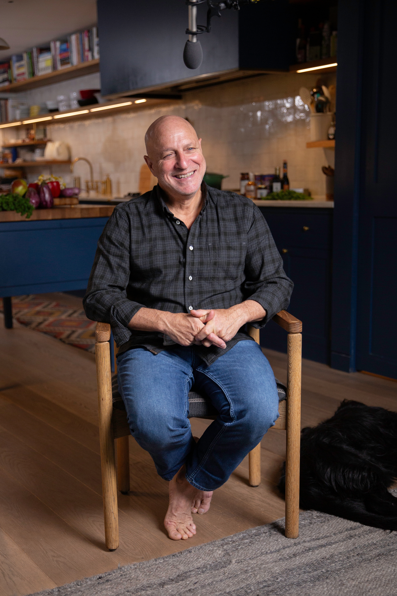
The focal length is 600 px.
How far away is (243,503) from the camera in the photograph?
6.50 ft

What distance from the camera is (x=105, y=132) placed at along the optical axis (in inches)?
242

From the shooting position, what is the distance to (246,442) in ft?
5.39

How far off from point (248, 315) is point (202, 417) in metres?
0.33

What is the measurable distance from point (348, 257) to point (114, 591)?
2.22 metres

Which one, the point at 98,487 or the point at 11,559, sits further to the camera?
the point at 98,487

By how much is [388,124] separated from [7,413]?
2.36m

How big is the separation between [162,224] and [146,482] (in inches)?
37.3

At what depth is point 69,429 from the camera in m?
2.63

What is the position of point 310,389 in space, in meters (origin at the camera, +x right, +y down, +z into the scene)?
(0.57, 0.46, 3.03)

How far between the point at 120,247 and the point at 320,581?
108 cm

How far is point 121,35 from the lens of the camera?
462 cm

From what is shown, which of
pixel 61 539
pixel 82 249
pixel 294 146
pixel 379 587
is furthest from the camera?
pixel 294 146

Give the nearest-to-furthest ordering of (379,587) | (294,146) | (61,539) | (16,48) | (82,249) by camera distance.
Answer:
(379,587) < (61,539) < (82,249) < (294,146) < (16,48)

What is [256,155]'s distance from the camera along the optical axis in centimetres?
442

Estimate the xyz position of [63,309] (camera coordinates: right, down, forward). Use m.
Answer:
(-1.18, 0.10, 5.24)

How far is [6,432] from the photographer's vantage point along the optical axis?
2.63 metres

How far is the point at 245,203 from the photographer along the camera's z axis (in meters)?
1.92

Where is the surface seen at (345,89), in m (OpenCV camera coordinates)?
(0.77, -1.10, 3.14)

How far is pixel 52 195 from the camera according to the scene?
3.22 meters

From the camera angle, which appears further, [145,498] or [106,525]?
[145,498]

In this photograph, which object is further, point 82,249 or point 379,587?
point 82,249

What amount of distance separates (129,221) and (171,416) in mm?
615
